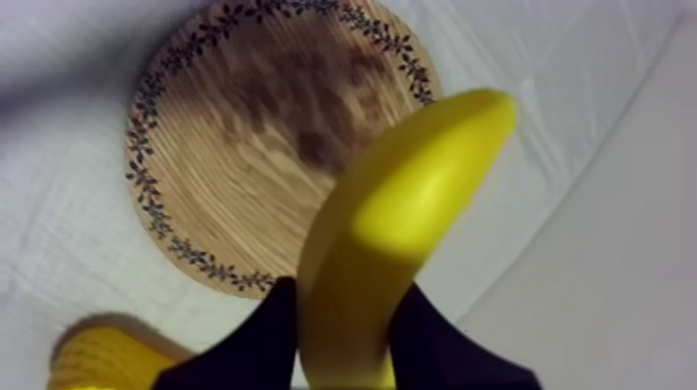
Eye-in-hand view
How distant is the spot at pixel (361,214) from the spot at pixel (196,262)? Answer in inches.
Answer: 12.0 inches
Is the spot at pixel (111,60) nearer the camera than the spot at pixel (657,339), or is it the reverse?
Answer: The spot at pixel (111,60)
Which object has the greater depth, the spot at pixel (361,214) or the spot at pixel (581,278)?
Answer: The spot at pixel (581,278)
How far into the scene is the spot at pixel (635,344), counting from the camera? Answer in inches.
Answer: 15.6 inches
